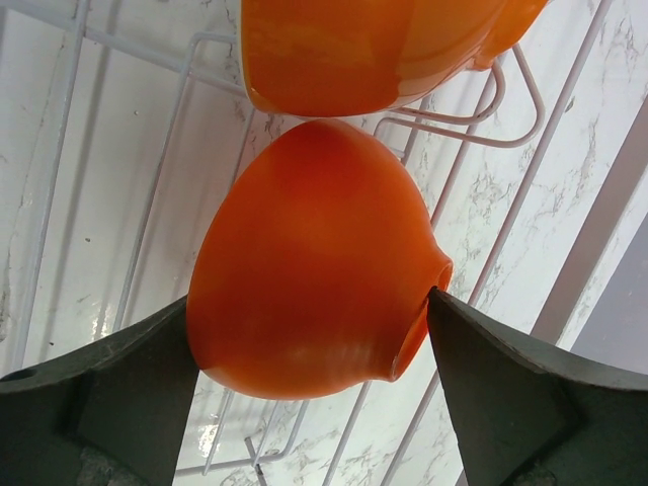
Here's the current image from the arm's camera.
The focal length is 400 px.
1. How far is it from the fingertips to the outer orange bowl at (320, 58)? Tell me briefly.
Roughly 90 millimetres.
